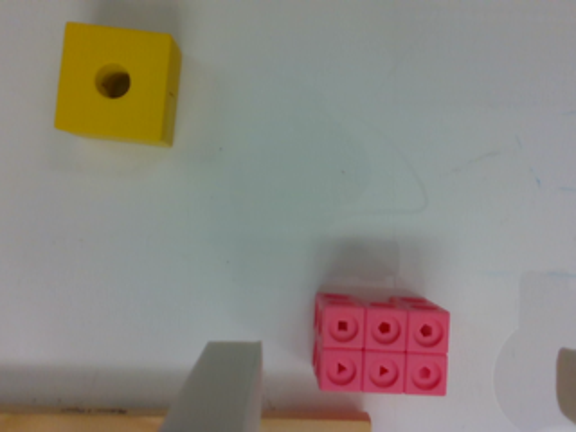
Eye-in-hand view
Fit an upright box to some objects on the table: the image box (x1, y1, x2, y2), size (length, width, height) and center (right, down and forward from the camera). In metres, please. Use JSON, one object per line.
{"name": "pink linking cube block", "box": [315, 293, 365, 349], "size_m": [0.021, 0.021, 0.039], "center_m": [0.024, 0.050, 0.274]}
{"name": "pink linking cube block", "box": [392, 297, 450, 355], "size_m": [0.023, 0.020, 0.040], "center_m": [0.063, 0.052, 0.275]}
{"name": "yellow cube block", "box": [54, 22, 182, 146], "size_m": [0.052, 0.052, 0.029], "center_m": [-0.081, -0.062, 0.275]}

